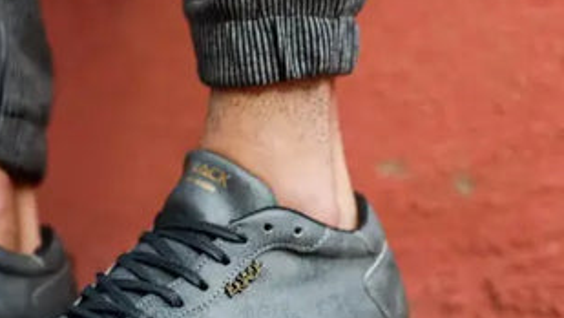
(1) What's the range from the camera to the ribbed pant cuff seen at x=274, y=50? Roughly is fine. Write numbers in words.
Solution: Ninety-one centimetres
